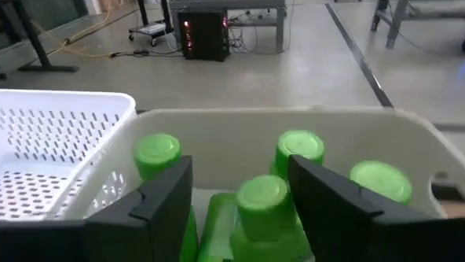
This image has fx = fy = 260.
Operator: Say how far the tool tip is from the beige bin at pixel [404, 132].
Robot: approximately 117 millimetres
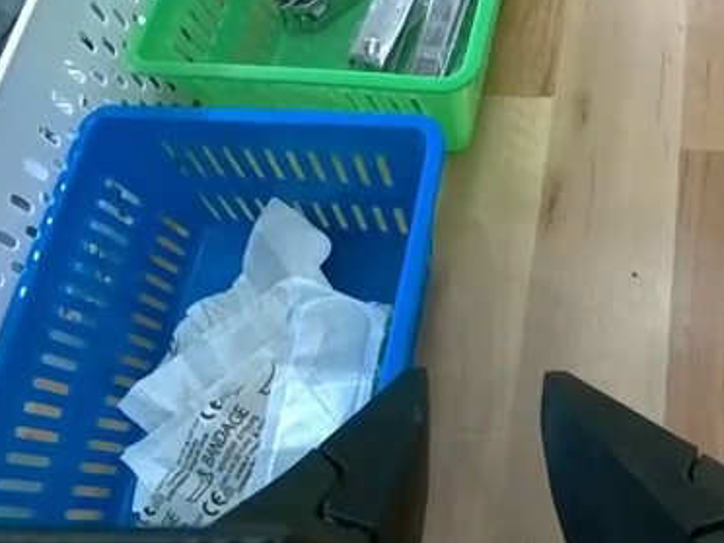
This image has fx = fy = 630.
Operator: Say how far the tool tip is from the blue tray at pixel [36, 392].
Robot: approximately 138 millimetres
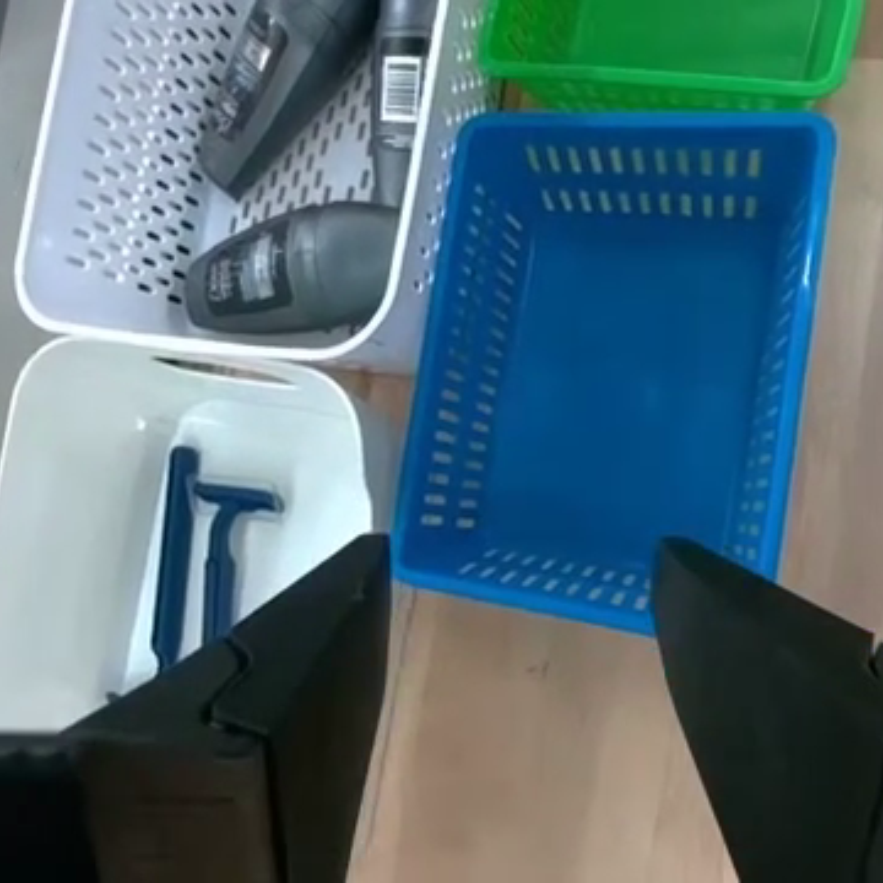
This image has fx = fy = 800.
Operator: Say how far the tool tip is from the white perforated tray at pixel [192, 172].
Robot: approximately 296 millimetres
